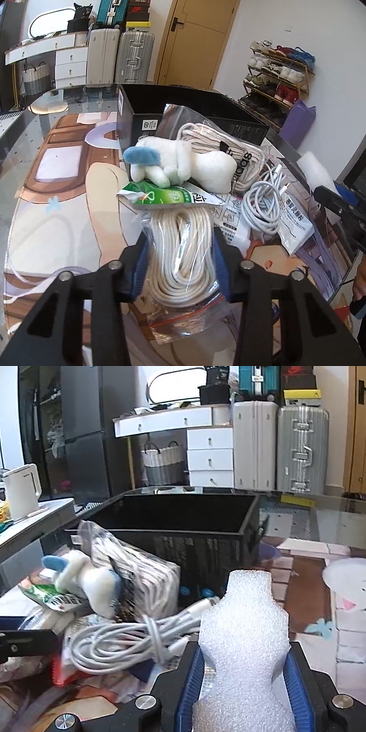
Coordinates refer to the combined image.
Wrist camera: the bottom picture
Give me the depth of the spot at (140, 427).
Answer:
approximately 2.06 m
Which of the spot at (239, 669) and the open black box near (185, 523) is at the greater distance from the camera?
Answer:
the open black box near (185, 523)
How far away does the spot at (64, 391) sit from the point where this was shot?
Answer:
approximately 2.13 m
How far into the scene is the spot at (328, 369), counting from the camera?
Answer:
approximately 1.67 m
